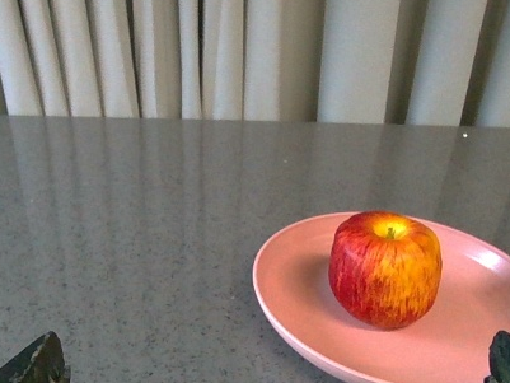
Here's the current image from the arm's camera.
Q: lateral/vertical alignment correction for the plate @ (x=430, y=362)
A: Right: 0.117 m, then down: 0.151 m
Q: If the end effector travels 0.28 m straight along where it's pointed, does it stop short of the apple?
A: No
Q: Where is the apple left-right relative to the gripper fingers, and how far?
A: Right: 0.086 m
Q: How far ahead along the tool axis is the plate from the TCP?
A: Approx. 0.148 m
